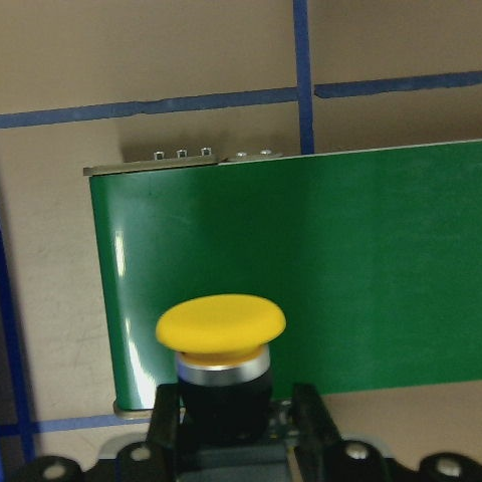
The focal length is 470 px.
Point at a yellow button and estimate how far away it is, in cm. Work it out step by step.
Pixel: (218, 323)
Endpoints: (157, 325), (284, 325)
Apparent span = 284 − 157 = 127 px
True span ≈ 4.2 cm
Distance from the camera = focal length × true span / apparent span = 470 × 4.2 / 127 = 15.5 cm
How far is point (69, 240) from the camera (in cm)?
35.7
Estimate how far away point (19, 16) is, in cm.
33.2
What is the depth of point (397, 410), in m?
0.38
